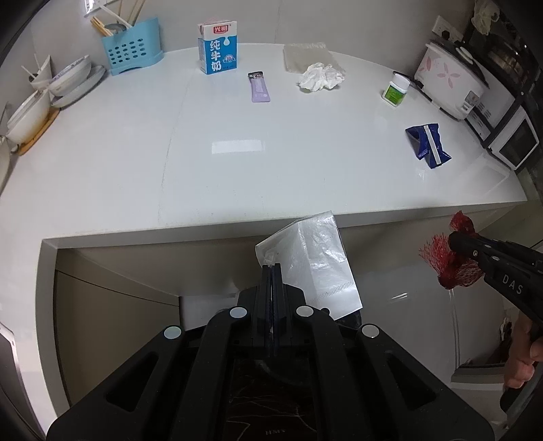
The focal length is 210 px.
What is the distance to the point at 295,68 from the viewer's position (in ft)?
1.120

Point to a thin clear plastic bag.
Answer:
(314, 258)

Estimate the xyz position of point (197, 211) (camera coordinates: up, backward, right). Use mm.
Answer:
(11, -193, -70)

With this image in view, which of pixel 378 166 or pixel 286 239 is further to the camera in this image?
pixel 378 166

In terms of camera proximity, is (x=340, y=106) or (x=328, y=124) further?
(x=340, y=106)

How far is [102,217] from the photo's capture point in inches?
7.02

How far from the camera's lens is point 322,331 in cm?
6.5

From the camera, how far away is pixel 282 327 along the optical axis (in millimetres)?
73

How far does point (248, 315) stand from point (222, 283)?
547 millimetres

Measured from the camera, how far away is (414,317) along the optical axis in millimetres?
953

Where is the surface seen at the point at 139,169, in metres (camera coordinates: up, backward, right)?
(0.064, -0.209, -0.155)

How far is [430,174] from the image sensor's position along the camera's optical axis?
259 millimetres

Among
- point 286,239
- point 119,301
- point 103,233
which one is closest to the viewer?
point 286,239

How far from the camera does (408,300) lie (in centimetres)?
99.6

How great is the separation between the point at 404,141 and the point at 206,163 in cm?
31.3

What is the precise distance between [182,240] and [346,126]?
27.1 centimetres

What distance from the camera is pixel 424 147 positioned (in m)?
0.258

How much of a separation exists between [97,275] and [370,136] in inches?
22.10
